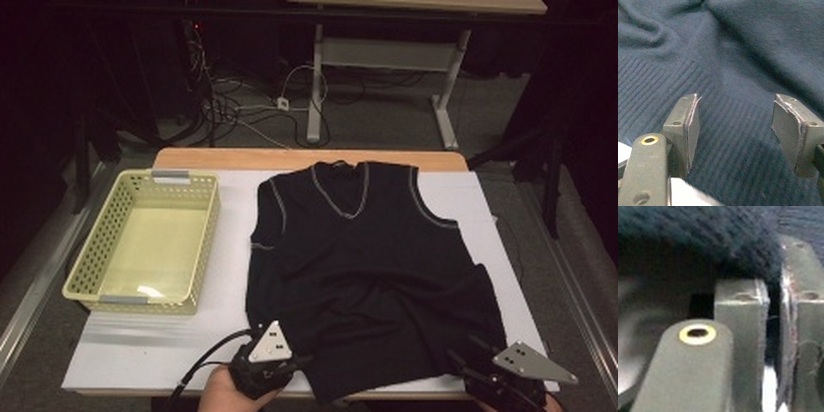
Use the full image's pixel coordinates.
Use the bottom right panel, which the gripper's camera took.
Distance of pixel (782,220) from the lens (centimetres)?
13.5 cm
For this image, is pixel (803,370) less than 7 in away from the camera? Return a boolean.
True
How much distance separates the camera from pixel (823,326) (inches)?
3.5 in
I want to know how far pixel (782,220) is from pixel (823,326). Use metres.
0.057 m
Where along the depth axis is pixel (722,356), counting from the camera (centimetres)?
7.3 cm
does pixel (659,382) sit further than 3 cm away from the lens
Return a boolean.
True
